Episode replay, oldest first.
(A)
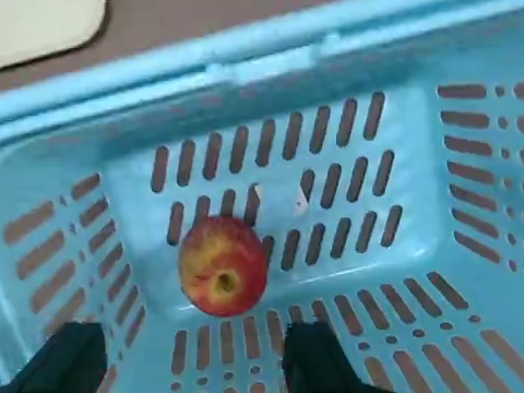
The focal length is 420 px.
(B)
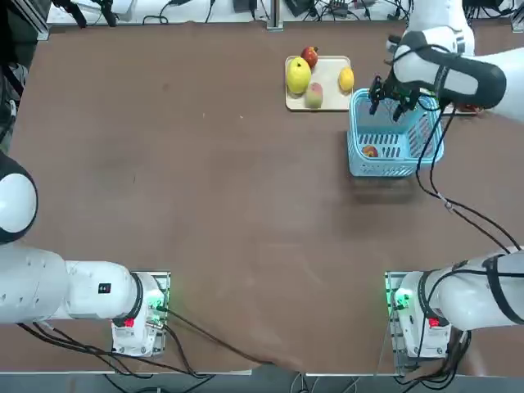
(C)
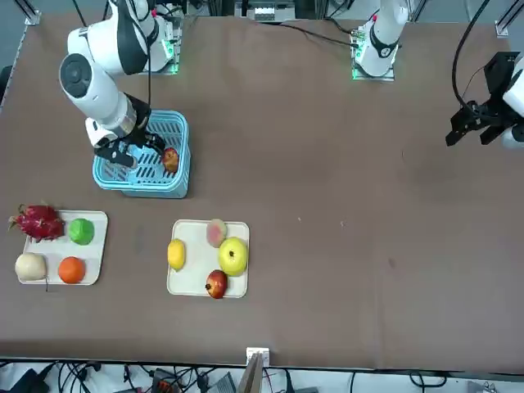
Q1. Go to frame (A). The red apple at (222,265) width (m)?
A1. 0.063 meters

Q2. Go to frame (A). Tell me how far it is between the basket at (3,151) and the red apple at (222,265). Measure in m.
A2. 0.167 meters

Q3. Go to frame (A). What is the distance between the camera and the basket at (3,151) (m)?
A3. 0.173 meters

